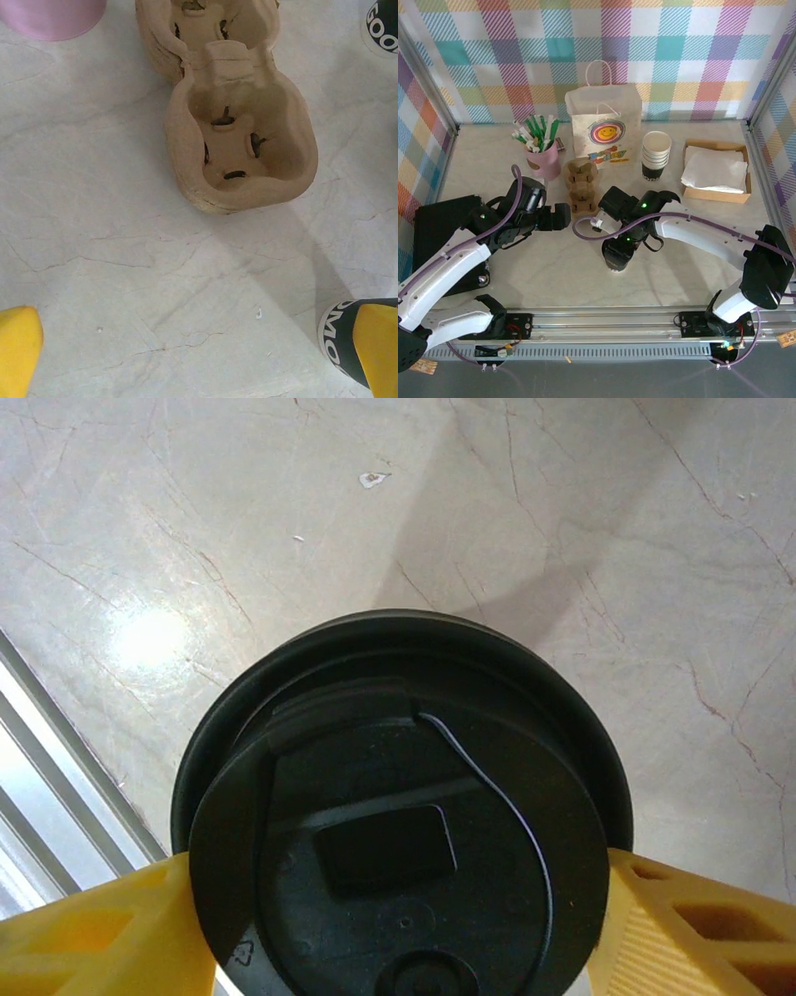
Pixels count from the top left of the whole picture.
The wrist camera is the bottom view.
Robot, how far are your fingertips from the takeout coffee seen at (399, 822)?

I'd put it at 2.3cm.

